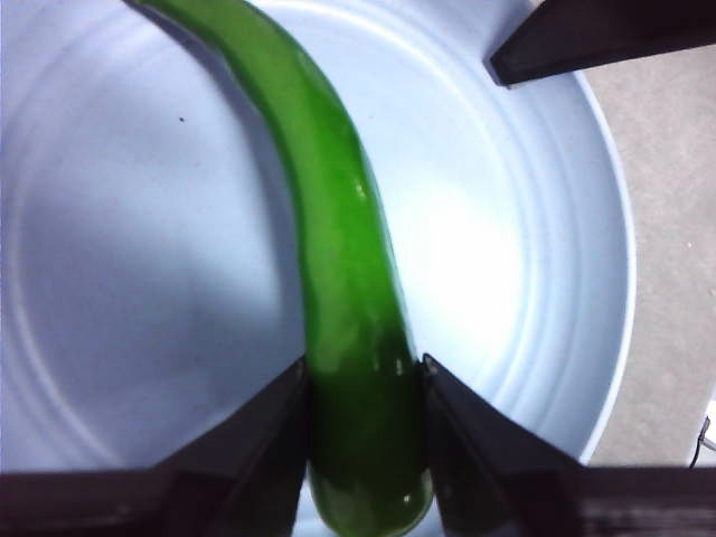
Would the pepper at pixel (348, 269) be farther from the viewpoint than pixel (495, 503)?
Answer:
Yes.
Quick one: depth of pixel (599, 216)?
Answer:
211mm.
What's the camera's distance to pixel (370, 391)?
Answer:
117mm.
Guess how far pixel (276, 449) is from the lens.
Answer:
95mm.
